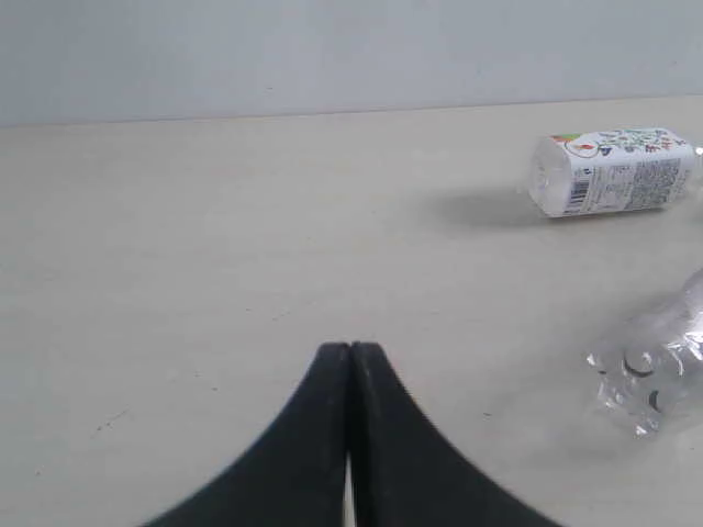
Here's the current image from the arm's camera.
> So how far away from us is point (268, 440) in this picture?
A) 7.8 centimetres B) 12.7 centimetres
A)
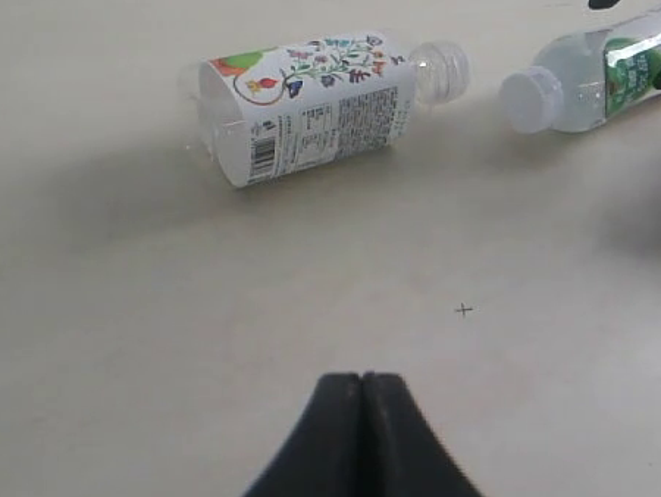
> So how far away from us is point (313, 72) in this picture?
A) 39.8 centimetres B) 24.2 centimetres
A)
